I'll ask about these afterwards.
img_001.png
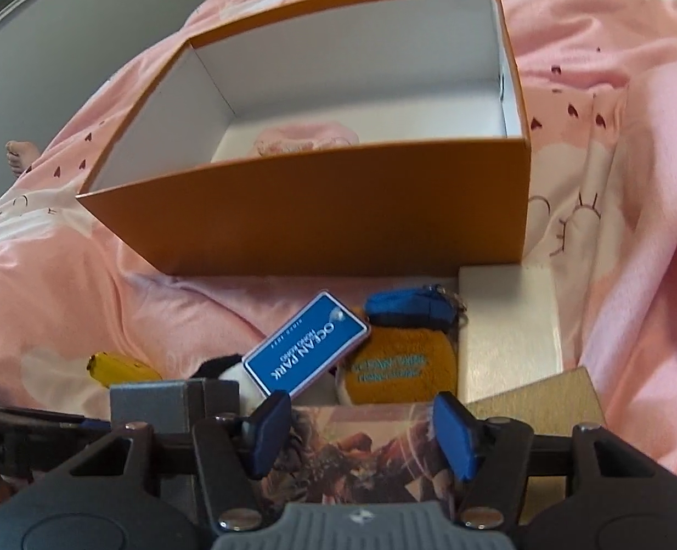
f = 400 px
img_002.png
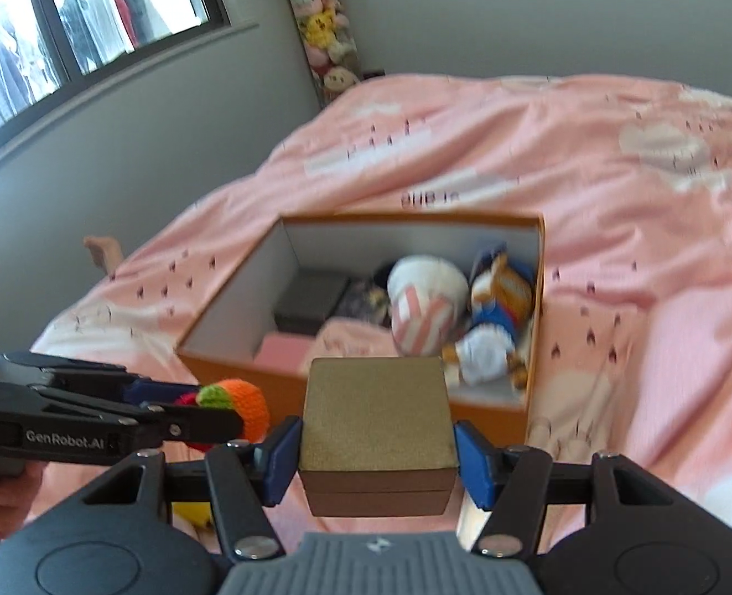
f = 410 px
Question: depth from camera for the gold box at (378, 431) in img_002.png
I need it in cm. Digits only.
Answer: 12.7

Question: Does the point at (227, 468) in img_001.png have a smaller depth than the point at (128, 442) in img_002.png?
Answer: Yes.

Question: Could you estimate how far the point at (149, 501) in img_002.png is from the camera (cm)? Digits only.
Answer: 6.3

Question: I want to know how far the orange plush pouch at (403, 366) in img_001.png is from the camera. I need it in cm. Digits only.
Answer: 19.4

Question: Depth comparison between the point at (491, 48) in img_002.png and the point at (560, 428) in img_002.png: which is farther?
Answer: point at (491, 48) in img_002.png

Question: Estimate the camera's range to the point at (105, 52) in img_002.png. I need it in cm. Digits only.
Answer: 151.5

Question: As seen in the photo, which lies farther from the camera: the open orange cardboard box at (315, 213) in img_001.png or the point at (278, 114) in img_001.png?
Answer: point at (278, 114) in img_001.png

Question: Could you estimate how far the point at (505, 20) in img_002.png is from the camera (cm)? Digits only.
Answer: 156.2

